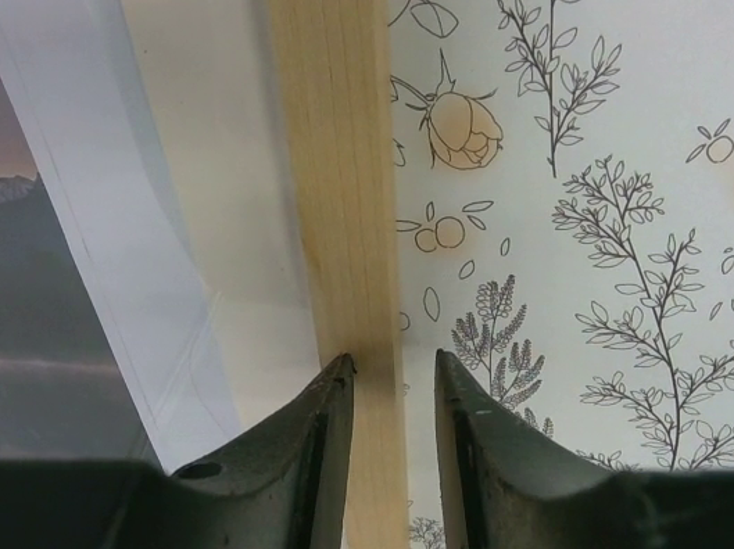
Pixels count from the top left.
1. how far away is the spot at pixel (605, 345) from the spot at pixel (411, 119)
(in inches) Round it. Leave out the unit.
3
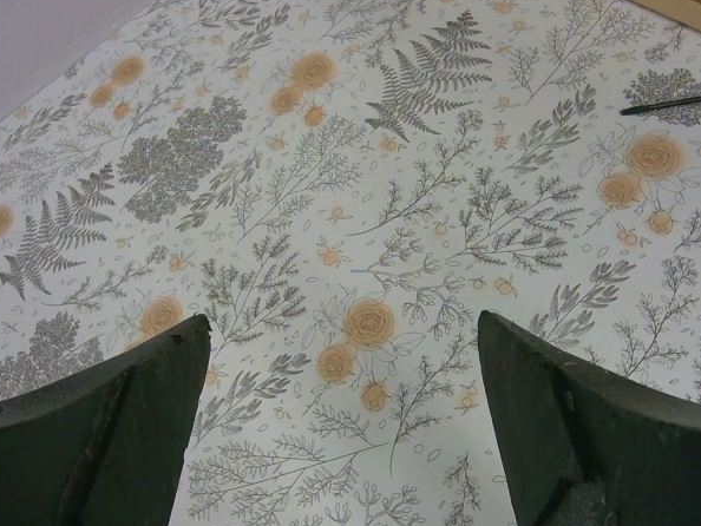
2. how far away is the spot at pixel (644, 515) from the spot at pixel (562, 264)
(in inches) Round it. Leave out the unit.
12
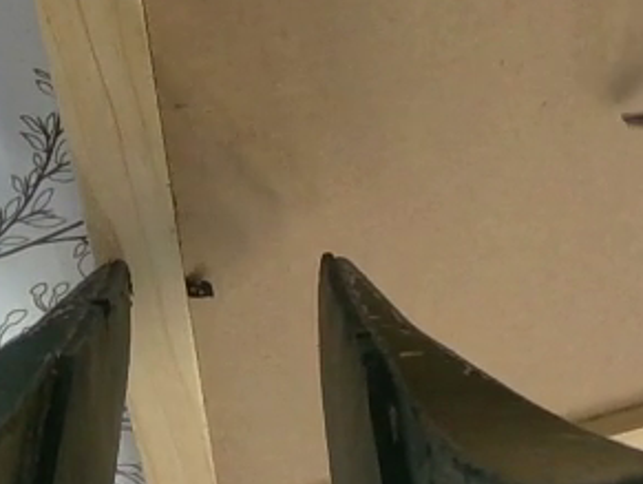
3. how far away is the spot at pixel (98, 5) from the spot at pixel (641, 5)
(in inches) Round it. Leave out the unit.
4
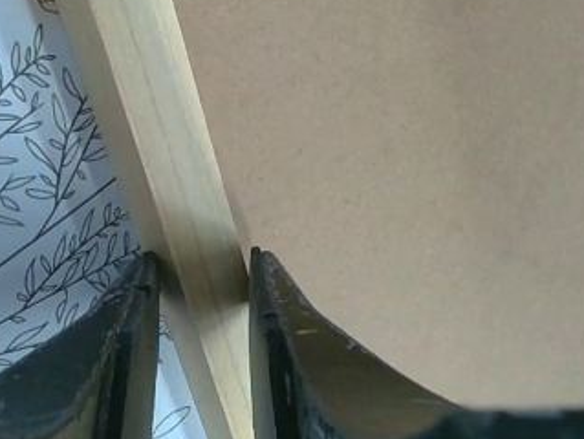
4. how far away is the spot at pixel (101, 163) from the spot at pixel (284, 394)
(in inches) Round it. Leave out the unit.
3
